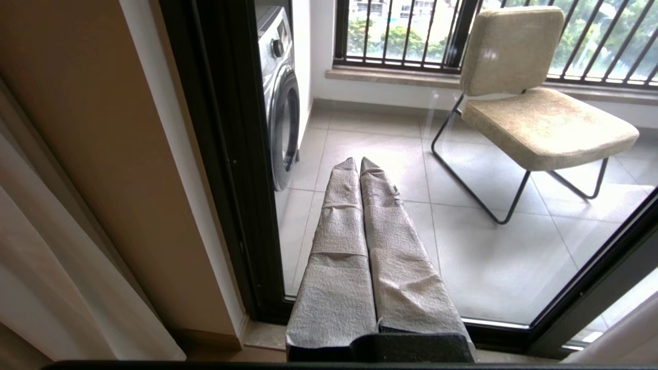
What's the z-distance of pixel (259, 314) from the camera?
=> 45.9in, roughly.
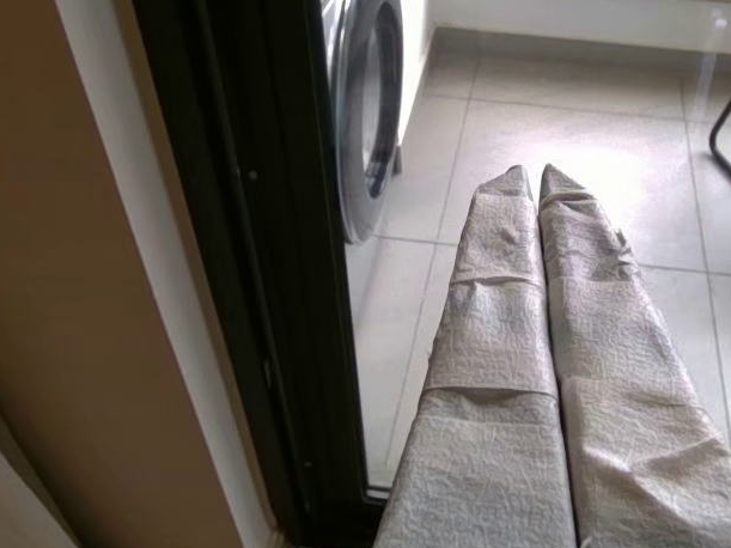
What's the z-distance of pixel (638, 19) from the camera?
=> 81.7in, roughly.
